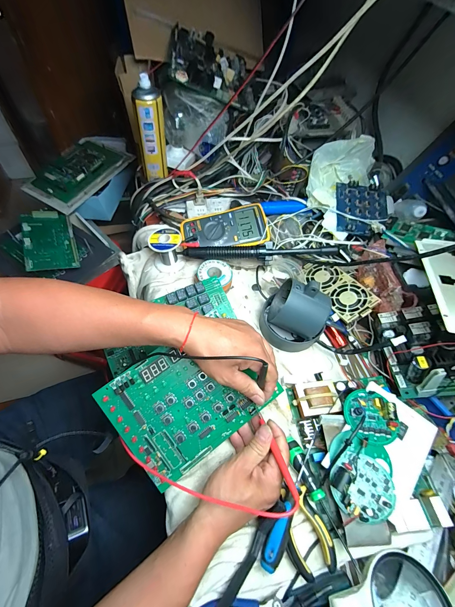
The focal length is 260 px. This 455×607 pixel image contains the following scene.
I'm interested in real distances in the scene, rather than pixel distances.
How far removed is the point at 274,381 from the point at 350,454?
0.15 meters

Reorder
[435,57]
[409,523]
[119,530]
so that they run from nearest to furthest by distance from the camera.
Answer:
1. [409,523]
2. [119,530]
3. [435,57]

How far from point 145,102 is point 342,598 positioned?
0.83 meters

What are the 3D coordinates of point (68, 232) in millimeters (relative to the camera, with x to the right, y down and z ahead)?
(-440, -195, 694)

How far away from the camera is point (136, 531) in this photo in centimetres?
41.6

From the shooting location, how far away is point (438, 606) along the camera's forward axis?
0.29 m

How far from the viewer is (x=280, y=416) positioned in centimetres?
41.2

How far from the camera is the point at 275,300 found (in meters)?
0.49

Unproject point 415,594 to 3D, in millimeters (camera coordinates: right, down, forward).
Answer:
(212, 333, 314)

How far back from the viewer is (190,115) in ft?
2.25

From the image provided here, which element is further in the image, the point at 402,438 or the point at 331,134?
the point at 331,134

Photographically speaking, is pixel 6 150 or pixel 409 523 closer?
pixel 409 523

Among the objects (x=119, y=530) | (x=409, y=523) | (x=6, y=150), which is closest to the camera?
(x=409, y=523)

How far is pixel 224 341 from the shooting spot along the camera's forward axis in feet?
1.01

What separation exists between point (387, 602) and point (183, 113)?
0.96 metres

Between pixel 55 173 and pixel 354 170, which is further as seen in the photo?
pixel 55 173

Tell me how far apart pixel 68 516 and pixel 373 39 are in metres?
1.11

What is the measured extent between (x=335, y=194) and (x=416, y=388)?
395mm

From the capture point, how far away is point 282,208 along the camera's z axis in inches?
24.03

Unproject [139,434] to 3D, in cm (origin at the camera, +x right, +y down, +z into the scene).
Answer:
(-12.0, 17.5, 33.9)

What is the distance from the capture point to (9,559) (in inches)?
10.10

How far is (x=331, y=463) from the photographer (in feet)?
1.16

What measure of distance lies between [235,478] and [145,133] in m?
0.68
